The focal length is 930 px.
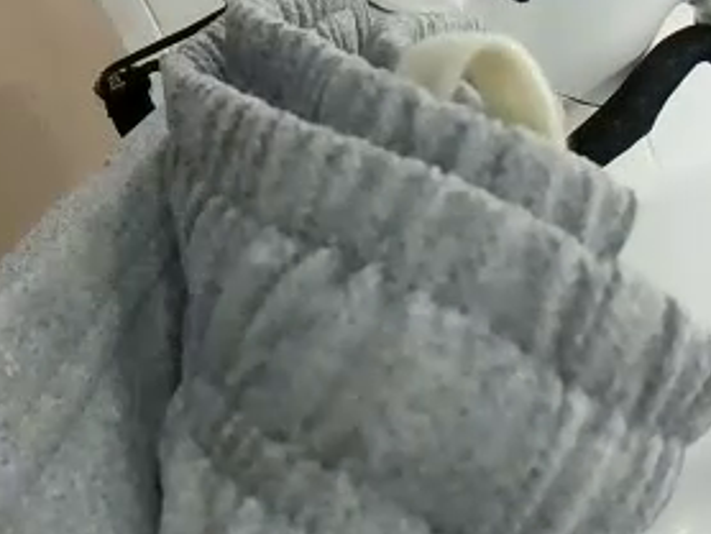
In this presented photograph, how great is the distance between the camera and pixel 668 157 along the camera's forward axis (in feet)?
5.608

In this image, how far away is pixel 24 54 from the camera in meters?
0.578

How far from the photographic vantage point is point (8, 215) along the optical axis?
0.482 m

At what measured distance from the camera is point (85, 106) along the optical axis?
635 mm

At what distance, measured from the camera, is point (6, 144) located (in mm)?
508

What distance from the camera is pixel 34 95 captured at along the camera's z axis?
56.9cm
